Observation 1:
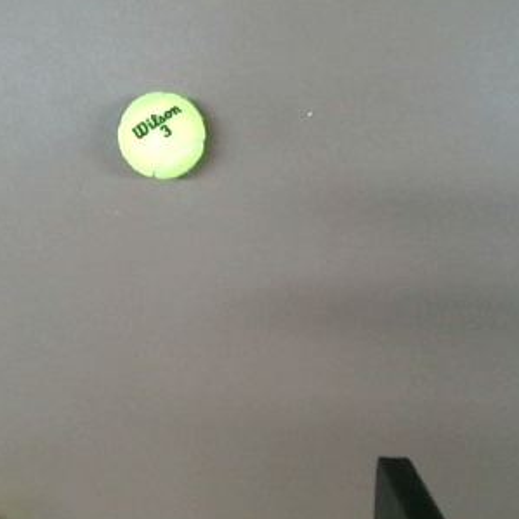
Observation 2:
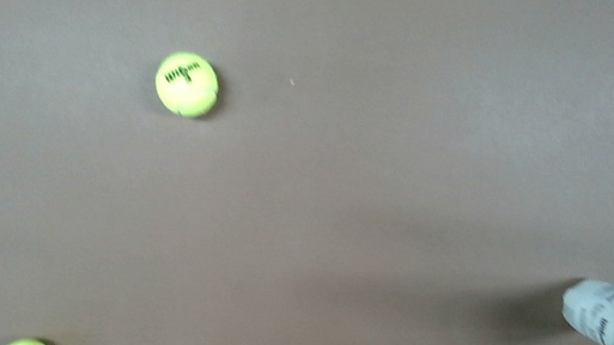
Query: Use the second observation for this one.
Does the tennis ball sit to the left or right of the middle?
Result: Left.
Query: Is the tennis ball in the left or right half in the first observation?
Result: Left.
